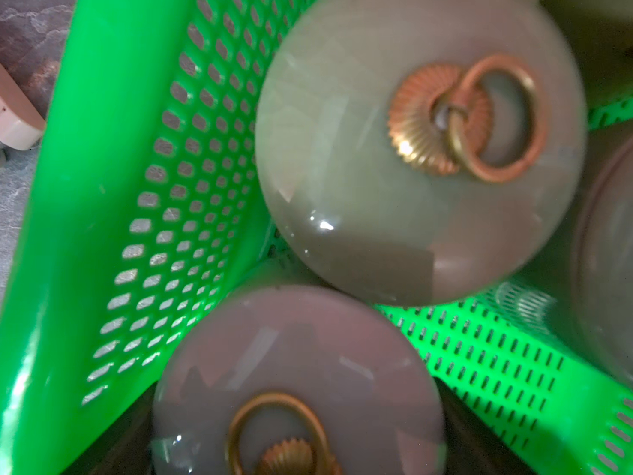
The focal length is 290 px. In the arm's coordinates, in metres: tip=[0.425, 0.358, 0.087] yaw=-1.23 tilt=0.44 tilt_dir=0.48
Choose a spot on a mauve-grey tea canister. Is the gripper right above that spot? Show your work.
Mauve-grey tea canister: pixel (295, 360)
Going straight down, the gripper lands at: (293, 398)
Offset right in the picture ~ 0.002 m
Offset up in the picture ~ 0.024 m
Picture right, in the arm's axes = (cos(yaw), sin(yaw)) = (cos(-1.23), sin(-1.23)) = (0.334, -0.942)
Picture up, in the arm's axes = (-sin(yaw), cos(yaw)) = (0.942, 0.334)
Move = offset right * picture right + offset up * picture up = 0.002 * (0.334, -0.942) + 0.024 * (0.942, 0.334) = (0.023, 0.006) m
Goal = tip + move = (0.425, 0.358) + (0.023, 0.006) = (0.448, 0.364) m
Distance to move = sqrt(0.023**2 + 0.006**2) = 0.024 m
Lined up (within 0.02 m)? 0.024 >= 0.02, so no
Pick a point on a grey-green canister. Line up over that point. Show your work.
Grey-green canister: pixel (397, 159)
Going straight down, the gripper lands at: (293, 398)
Offset right in the picture ~ 0.026 m
Offset up in the picture ~ 0.068 m
Picture right, in the arm's axes = (cos(yaw), sin(yaw)) = (cos(-1.23), sin(-1.23)) = (0.334, -0.942)
Picture up, in the arm's axes = (-sin(yaw), cos(yaw)) = (0.942, 0.334)
Move = offset right * picture right + offset up * picture up = 0.026 * (0.334, -0.942) + 0.068 * (0.942, 0.334) = (0.073, -0.002) m
Goal = tip + move = (0.425, 0.358) + (0.073, -0.002) = (0.498, 0.356) m
Distance to move = sqrt(0.073**2 + (-0.002)**2) = 0.073 m
Lined up already (within 0.02 m)? 0.073 >= 0.02, so no
